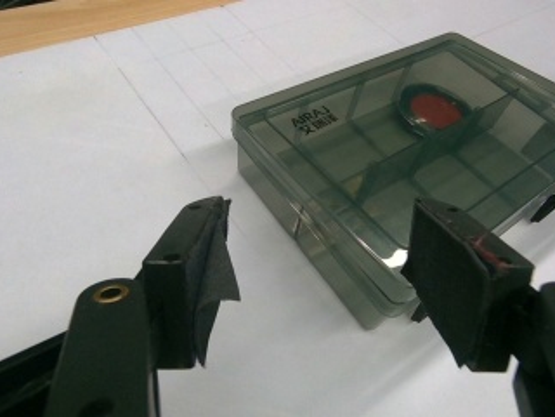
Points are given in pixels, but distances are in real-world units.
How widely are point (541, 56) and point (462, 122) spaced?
224 millimetres

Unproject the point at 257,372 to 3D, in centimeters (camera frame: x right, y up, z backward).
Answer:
(-0.9, -7.5, -17.3)

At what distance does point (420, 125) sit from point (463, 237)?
210 mm

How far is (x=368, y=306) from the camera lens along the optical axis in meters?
0.180

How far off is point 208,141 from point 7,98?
0.142 m

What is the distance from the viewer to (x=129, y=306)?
2.52 inches

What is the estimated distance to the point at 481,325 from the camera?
0.073 m

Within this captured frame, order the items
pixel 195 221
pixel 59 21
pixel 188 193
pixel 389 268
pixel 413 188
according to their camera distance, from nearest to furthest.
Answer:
pixel 195 221 → pixel 389 268 → pixel 188 193 → pixel 413 188 → pixel 59 21

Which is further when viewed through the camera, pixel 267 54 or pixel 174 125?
pixel 267 54

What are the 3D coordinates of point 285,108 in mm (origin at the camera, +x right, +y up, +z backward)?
(4, 56, -212)

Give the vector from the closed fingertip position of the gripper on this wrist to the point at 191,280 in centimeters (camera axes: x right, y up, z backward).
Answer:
(-2.8, -0.8, 3.8)

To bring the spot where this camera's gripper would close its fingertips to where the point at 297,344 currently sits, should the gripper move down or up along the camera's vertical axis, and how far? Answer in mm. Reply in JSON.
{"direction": "down", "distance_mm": 60}

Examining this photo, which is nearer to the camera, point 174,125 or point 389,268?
point 389,268

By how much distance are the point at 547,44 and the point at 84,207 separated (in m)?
0.463

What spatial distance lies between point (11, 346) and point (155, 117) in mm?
161

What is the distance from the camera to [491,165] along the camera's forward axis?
26.8 cm

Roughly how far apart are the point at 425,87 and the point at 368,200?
0.409 feet

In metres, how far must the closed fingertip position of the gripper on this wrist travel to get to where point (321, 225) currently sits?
0.064

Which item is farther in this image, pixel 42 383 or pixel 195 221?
pixel 195 221

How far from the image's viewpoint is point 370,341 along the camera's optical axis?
0.614ft

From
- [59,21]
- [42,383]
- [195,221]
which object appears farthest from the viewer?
[59,21]

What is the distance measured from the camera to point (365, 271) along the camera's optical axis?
0.161m

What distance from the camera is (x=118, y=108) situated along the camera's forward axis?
0.863 ft

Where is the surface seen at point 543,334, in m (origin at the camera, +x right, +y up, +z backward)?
(0.045, -0.021, -0.062)

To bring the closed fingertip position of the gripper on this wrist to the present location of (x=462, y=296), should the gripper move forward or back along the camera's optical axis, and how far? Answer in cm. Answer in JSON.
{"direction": "back", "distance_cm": 3.4}

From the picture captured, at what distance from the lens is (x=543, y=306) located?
0.064 meters

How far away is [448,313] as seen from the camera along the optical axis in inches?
3.28
